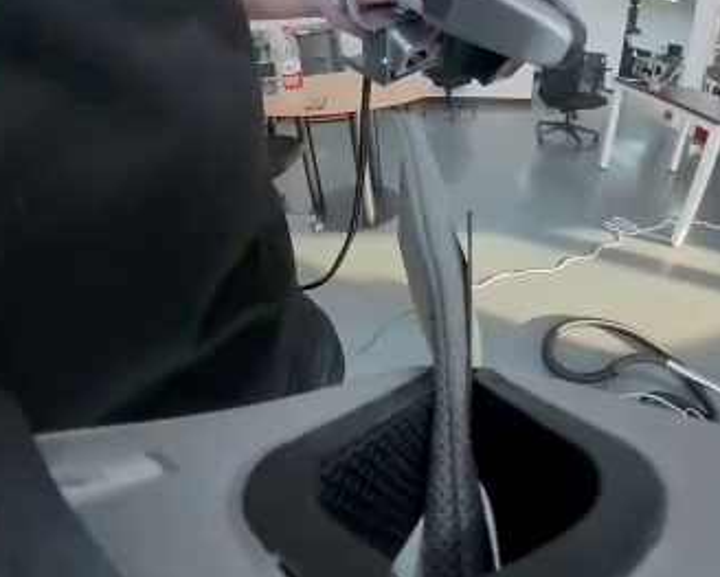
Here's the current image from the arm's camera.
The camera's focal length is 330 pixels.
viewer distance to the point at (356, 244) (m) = 1.70
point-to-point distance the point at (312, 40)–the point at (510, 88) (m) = 2.47
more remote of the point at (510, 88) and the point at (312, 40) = point at (510, 88)
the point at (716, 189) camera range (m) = 1.48
